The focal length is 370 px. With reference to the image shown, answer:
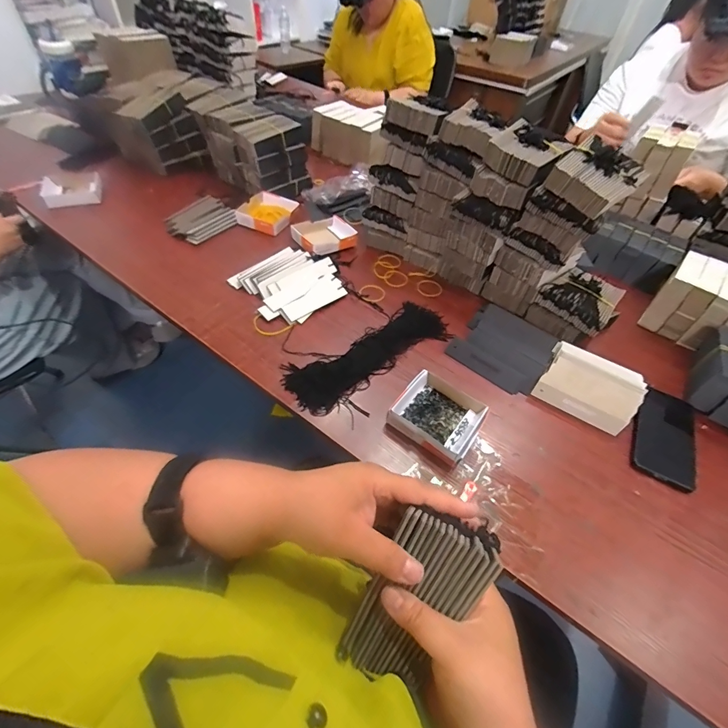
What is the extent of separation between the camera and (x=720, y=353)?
0.562 meters

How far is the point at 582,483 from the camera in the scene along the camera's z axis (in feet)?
1.586

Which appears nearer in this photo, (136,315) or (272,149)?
(272,149)

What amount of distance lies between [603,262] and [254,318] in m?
0.746

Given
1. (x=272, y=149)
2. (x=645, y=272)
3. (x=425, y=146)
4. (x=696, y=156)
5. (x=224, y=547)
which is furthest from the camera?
(x=696, y=156)

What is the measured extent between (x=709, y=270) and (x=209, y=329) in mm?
868

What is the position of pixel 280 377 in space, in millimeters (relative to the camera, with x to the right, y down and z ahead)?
(-126, 20, 556)

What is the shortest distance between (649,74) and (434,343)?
113.3 cm

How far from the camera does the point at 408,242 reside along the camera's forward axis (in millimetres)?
769

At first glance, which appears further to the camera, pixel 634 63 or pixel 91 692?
pixel 634 63

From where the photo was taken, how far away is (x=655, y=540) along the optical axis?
43.9 centimetres

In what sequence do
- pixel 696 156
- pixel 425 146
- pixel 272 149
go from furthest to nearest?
1. pixel 696 156
2. pixel 272 149
3. pixel 425 146

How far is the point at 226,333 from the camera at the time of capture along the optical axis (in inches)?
23.89

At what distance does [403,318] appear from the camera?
65.2 cm

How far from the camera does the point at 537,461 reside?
1.644 feet

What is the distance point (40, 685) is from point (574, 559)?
472 mm

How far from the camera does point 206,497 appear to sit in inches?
10.87

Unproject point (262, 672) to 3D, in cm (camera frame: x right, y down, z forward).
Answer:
(-5.2, 15.9, 19.1)

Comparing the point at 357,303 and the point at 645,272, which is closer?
the point at 357,303

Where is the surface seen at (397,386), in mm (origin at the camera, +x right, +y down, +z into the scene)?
(53, 35, 574)

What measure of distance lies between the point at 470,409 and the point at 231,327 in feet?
1.338

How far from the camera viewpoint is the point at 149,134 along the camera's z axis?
0.873 meters

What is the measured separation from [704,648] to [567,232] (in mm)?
534
